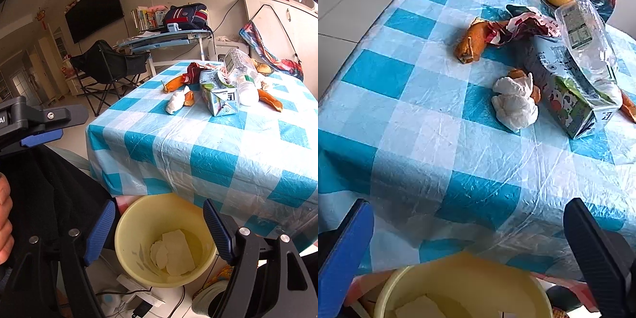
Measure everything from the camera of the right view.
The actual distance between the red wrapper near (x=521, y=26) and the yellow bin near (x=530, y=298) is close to 34.8cm.
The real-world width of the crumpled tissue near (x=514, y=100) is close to 4.1cm.
